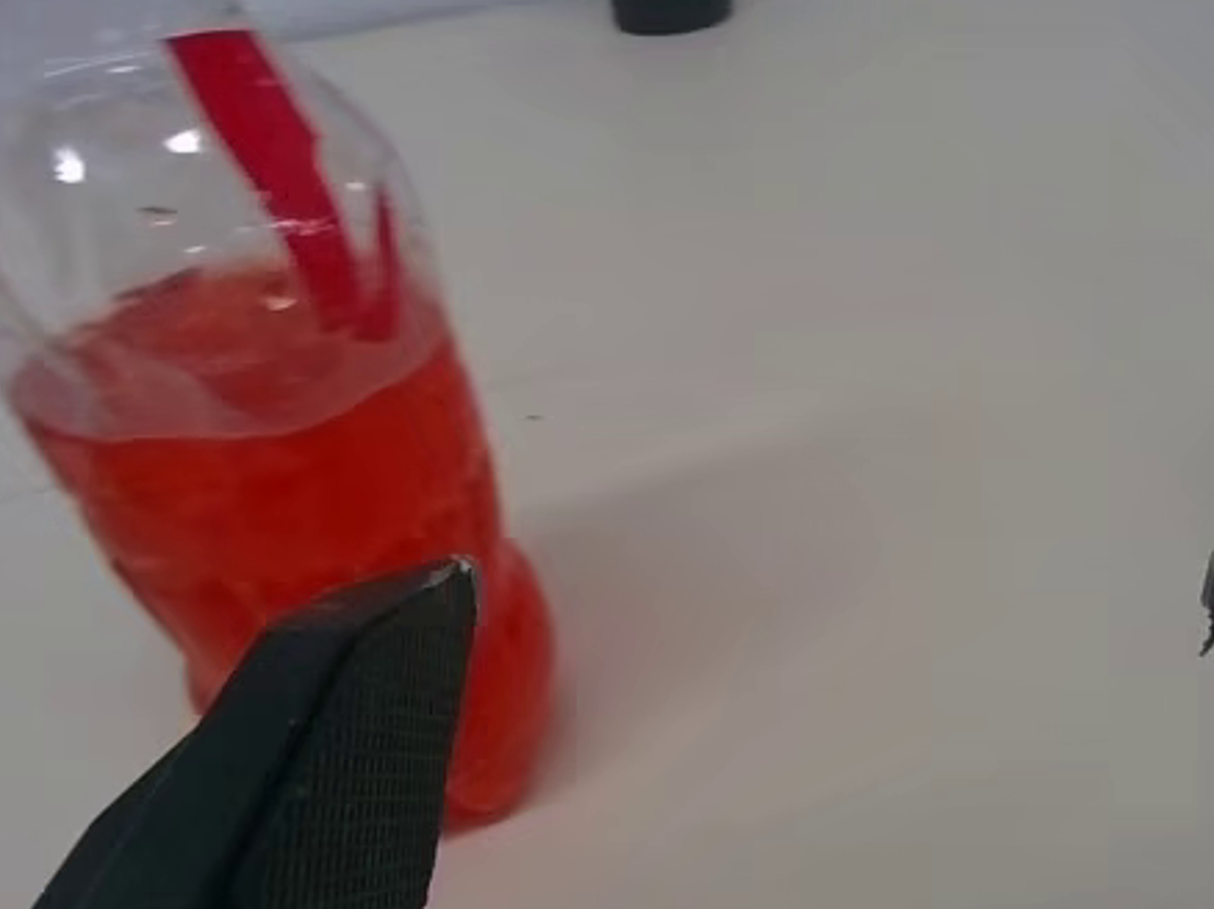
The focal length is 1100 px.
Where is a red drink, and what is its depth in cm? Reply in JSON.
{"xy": [259, 458], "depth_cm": 14.5}
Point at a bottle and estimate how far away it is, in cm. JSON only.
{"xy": [339, 444], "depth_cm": 14.9}
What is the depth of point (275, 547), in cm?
15.2
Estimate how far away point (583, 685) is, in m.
0.23
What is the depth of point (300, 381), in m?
0.14
